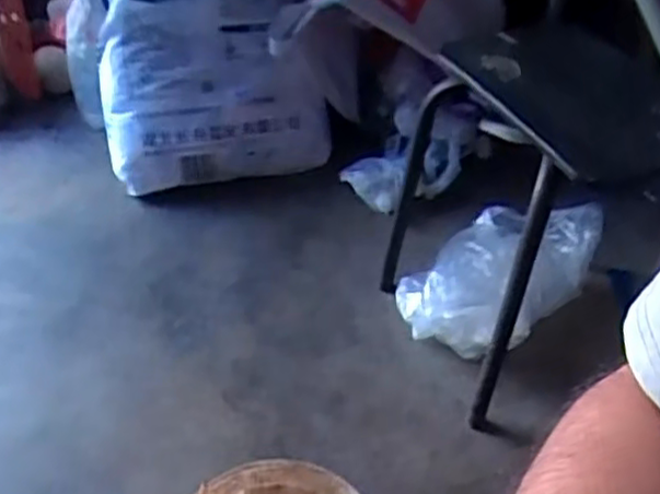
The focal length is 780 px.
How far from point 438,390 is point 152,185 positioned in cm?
71.4

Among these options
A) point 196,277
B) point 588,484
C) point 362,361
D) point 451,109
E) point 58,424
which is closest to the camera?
point 588,484

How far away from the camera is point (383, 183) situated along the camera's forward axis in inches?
60.69

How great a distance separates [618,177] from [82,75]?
1.176m

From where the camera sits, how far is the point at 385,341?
3.977ft

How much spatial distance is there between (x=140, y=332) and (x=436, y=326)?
453 mm

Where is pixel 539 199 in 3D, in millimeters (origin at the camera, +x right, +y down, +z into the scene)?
(229, -52, 846)

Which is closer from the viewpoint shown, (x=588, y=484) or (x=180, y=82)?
(x=588, y=484)

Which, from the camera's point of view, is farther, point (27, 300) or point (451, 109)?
point (451, 109)

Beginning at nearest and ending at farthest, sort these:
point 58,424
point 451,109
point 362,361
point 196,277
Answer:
point 58,424, point 362,361, point 196,277, point 451,109

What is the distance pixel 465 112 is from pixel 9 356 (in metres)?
0.954

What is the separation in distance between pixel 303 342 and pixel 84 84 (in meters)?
0.811

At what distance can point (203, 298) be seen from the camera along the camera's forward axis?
1322 mm

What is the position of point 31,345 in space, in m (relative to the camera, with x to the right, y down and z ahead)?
(-0.429, 0.142, 1.150)

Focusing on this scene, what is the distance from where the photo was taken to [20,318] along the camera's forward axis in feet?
3.942

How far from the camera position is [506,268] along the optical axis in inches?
45.72

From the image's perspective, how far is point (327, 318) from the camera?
125.1 centimetres

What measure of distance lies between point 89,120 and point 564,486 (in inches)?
59.52

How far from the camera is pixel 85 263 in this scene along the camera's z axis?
132.1 centimetres

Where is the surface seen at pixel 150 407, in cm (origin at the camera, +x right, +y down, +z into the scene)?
(-24.4, 21.9, 108.1)

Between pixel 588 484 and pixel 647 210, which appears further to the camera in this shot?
pixel 647 210

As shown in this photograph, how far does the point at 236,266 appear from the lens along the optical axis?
4.626ft

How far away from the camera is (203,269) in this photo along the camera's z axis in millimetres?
1374
